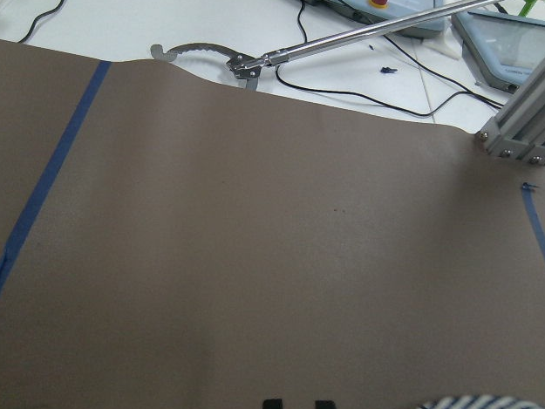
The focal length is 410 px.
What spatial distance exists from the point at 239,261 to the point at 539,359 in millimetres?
217

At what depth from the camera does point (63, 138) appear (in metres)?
0.308

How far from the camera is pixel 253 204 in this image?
308 mm

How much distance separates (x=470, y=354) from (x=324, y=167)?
0.177m

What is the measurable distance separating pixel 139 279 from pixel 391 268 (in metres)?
0.177

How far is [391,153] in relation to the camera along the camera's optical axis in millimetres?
375

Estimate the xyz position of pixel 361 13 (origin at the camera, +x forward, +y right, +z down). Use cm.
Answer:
(69.2, 15.1, -32.5)

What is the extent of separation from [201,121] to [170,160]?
53mm

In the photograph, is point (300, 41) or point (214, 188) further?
point (300, 41)

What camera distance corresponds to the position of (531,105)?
13.82 inches

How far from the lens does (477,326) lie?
28.3 centimetres

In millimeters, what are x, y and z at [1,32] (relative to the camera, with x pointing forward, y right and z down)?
(525, -354, -224)

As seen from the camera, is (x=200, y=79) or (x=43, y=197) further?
(x=200, y=79)

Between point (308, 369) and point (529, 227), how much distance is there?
24.7cm

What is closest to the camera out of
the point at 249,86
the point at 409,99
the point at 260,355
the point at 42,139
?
the point at 260,355

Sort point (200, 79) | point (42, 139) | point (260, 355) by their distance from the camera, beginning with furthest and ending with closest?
1. point (200, 79)
2. point (42, 139)
3. point (260, 355)

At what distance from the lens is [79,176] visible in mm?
291

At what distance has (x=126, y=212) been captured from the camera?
0.925 ft

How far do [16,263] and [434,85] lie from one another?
0.632 meters

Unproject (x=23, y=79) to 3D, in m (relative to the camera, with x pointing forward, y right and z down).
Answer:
(0.335, -0.206, -0.104)

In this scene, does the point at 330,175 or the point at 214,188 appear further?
the point at 330,175

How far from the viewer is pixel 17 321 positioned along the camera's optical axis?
0.226 metres

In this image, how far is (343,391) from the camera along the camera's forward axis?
239mm
